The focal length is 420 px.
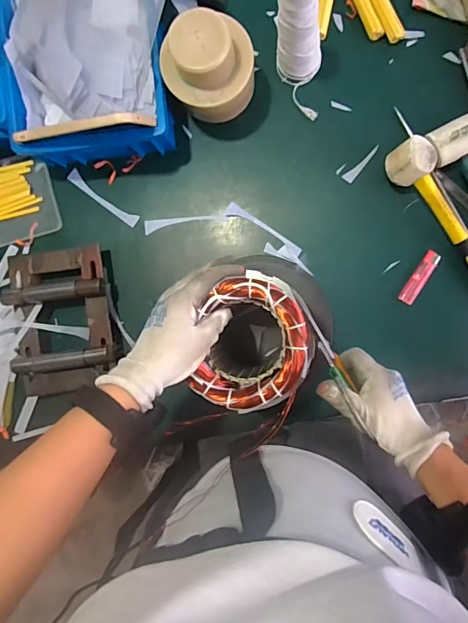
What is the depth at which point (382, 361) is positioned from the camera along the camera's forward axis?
1.858 ft

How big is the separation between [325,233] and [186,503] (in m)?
0.381

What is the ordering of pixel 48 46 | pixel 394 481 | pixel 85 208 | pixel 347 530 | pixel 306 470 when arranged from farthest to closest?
pixel 85 208 > pixel 48 46 > pixel 394 481 > pixel 306 470 > pixel 347 530

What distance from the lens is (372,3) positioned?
0.540 meters

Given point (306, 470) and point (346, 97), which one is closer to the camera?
point (306, 470)

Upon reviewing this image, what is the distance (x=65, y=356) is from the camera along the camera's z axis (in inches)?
23.30

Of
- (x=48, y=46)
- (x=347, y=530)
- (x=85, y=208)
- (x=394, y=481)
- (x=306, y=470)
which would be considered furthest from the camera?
(x=85, y=208)

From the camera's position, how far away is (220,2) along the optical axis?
22.46 inches

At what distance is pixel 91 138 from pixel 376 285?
420 mm

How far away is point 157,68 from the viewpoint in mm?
520

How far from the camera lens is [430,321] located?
0.555m

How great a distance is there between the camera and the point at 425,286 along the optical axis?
549mm

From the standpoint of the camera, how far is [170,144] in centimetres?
60.2

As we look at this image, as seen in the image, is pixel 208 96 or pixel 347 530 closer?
pixel 347 530

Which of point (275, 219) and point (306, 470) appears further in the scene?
point (275, 219)

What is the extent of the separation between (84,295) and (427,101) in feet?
1.744

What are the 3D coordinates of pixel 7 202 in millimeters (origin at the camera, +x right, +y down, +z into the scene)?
(-322, -159, 637)

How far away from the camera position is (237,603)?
242mm

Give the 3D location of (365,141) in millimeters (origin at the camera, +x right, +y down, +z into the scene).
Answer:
(183, -235, 560)

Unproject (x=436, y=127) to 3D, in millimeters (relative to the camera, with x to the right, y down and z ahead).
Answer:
(271, -246, 529)

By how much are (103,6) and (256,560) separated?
0.618 m

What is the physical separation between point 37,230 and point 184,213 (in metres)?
0.217

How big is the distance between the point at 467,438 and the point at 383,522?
103.9cm
